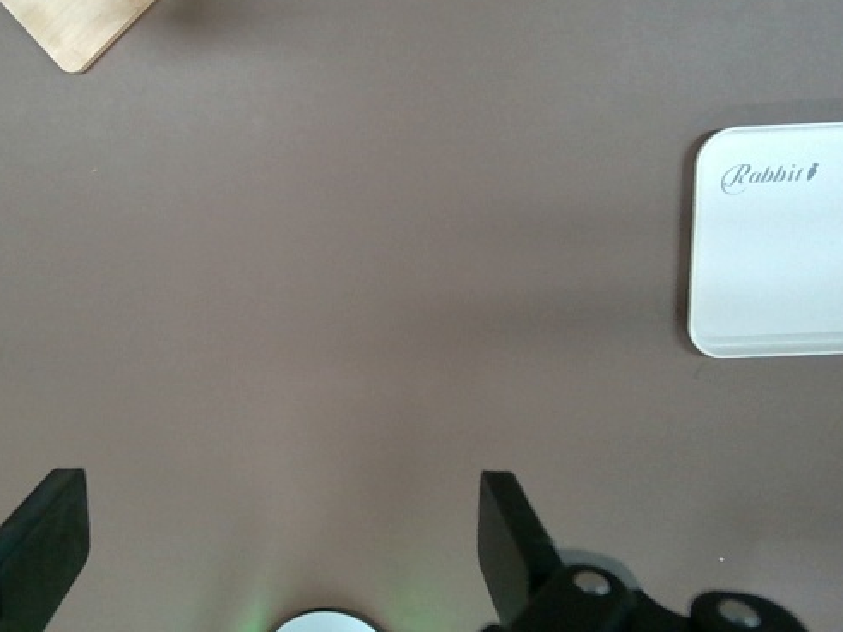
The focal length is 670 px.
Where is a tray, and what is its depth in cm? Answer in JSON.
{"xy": [778, 256], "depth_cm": 62.6}
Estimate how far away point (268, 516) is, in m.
0.70
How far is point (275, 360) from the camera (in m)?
0.67
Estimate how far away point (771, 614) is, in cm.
9.4
